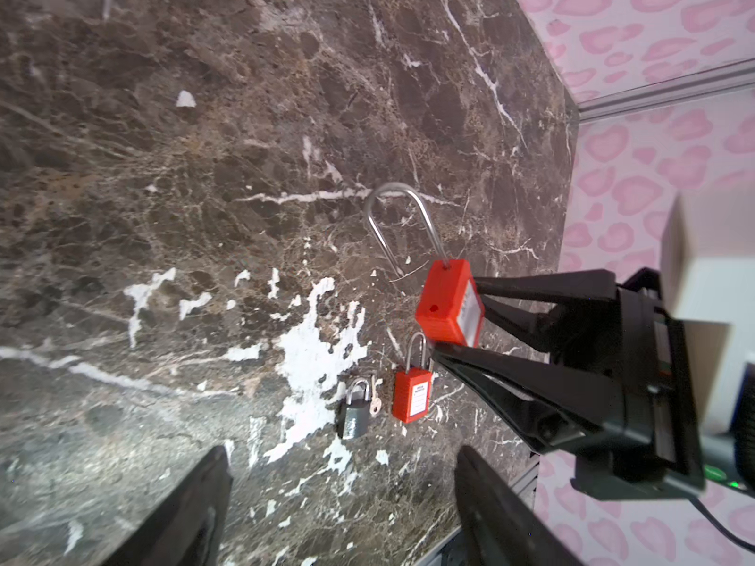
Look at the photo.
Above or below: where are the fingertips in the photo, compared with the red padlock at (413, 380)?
The fingertips appear below the red padlock at (413, 380) in the photo.
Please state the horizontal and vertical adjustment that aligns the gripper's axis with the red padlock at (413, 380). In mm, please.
It's 79 millimeters to the right and 142 millimeters down.
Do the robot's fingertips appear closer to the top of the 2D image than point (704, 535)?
Yes.
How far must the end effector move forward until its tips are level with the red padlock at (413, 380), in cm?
The red padlock at (413, 380) is 18.6 centimeters ahead.
